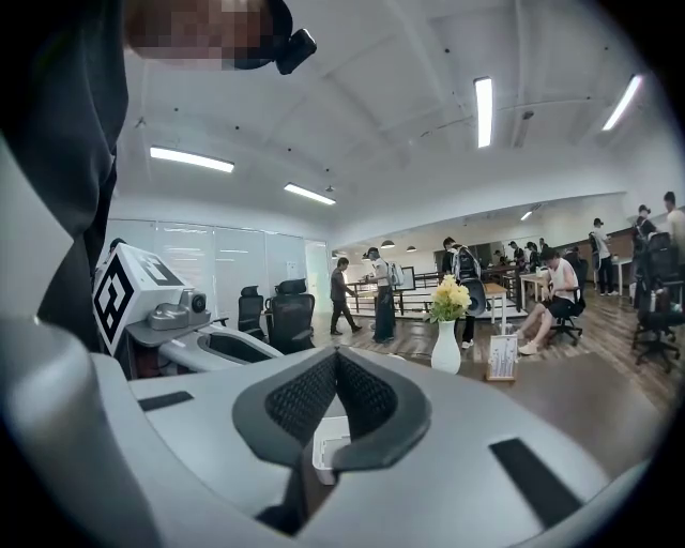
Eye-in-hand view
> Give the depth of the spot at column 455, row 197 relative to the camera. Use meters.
2.79
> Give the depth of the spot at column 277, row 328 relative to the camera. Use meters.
1.53
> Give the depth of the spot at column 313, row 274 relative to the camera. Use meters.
4.46
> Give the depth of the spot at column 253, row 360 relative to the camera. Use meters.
0.14
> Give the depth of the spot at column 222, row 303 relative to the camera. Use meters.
2.60
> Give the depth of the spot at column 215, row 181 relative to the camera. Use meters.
2.58
